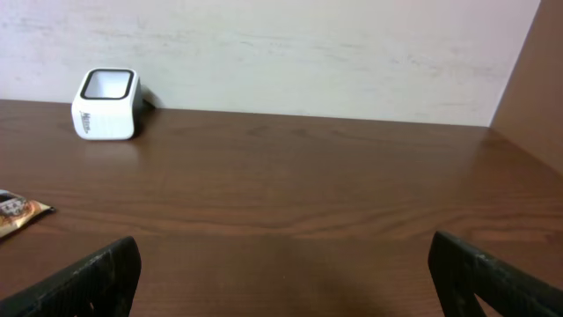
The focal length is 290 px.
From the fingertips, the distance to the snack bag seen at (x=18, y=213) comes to 0.331 m.
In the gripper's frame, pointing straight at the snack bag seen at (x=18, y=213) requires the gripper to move down.
